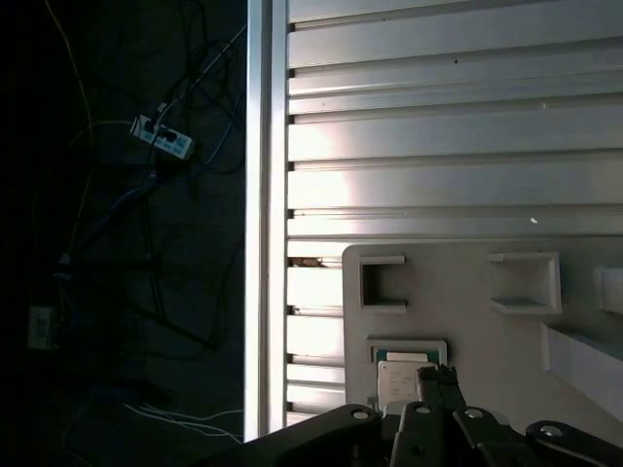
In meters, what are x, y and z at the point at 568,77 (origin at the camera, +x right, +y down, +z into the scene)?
(0.181, -0.115, 0.267)

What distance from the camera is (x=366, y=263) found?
0.279 meters

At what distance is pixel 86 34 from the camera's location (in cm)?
132.4

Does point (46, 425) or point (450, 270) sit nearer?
point (450, 270)

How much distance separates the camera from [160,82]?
1248 millimetres

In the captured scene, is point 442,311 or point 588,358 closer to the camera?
point 588,358

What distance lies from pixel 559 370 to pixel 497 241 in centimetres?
9.2

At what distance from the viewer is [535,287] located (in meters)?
0.260

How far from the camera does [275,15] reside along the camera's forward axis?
0.318 metres

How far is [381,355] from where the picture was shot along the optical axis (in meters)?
0.283

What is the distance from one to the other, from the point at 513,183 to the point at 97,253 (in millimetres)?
1341

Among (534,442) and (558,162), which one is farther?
(558,162)

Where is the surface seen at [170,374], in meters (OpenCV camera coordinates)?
(-0.442, 0.424, 1.222)

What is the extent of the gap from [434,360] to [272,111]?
23.0 cm

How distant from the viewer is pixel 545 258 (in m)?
0.241

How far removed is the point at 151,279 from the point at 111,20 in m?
0.891

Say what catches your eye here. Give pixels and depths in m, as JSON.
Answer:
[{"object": "cpu", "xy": [401, 377], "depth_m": 0.272}, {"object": "ribbed table", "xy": [438, 146], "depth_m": 0.289}]

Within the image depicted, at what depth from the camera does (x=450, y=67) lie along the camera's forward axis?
287 millimetres
